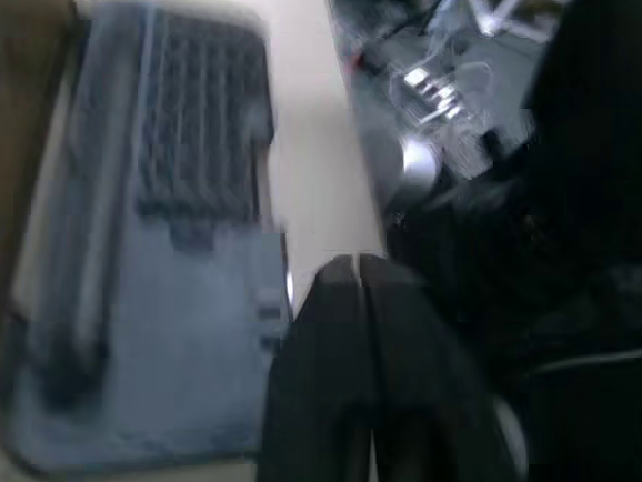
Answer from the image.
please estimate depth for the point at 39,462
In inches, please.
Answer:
It's about 4.6 in away.
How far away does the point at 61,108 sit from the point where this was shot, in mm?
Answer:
That's 179 mm.
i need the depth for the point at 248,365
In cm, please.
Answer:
14.7 cm.
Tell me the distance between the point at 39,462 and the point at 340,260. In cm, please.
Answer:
I get 10.1 cm.
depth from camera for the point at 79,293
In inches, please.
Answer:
Roughly 5.5 in.
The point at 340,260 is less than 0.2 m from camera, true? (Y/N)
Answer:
Y
